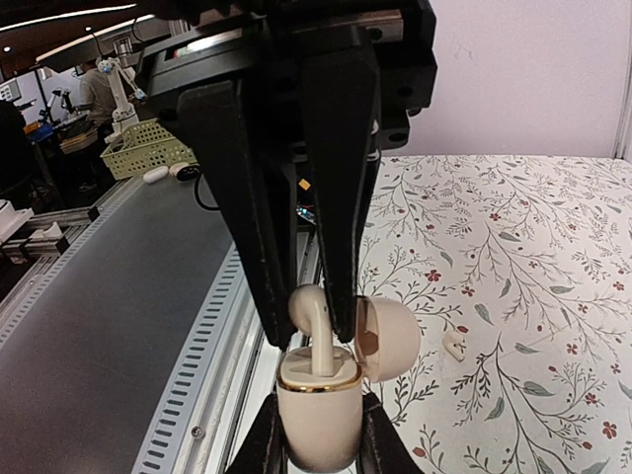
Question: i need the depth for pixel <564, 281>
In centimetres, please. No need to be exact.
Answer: 32 centimetres

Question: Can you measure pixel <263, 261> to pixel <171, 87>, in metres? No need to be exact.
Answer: 0.06 metres

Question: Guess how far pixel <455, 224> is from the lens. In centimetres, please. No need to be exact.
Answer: 44 centimetres

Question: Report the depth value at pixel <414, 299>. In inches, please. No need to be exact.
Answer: 14 inches

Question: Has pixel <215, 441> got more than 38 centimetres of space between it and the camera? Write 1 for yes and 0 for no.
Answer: 0

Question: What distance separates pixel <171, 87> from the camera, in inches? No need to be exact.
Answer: 3 inches

